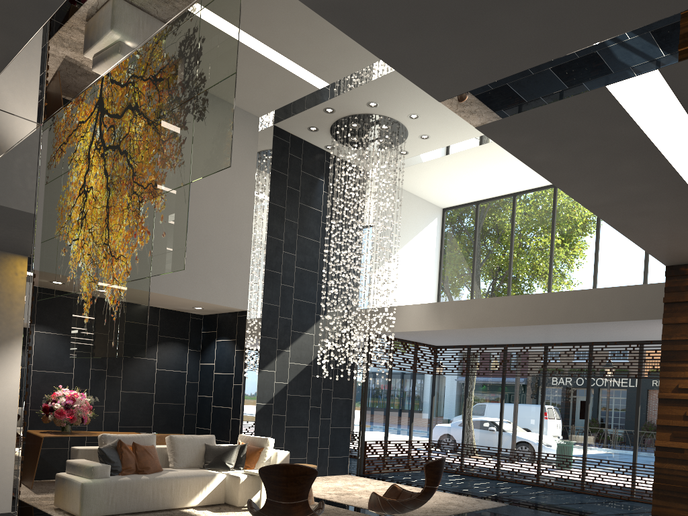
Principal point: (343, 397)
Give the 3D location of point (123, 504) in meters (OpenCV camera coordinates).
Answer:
(-2.44, 1.18, 6.40)

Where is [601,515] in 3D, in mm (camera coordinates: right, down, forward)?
(3754, 1726, 8441)

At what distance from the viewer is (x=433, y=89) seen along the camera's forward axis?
8.17ft

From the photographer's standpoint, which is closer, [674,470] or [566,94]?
[566,94]

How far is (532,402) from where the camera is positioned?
11.5 meters

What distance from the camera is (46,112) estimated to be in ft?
9.61

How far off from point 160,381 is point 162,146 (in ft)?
20.2

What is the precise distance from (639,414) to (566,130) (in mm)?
8536

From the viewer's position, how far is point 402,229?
1217cm

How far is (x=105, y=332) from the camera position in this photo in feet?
14.9

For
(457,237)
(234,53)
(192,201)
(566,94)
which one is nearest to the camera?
(566,94)

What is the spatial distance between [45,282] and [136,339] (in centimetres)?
201

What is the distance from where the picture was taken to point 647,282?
1012 cm

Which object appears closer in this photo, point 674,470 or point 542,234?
point 674,470

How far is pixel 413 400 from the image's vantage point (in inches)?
495

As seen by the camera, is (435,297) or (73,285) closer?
(73,285)

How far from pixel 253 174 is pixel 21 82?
23.1ft

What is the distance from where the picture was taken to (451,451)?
12.7 m

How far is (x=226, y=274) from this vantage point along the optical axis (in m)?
9.06

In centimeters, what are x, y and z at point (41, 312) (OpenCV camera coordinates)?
(-435, -123, 835)

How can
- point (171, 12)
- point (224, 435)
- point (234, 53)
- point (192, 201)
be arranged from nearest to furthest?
point (171, 12) < point (234, 53) < point (192, 201) < point (224, 435)

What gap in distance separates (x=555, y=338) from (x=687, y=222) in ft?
21.9

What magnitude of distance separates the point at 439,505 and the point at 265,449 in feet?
8.68
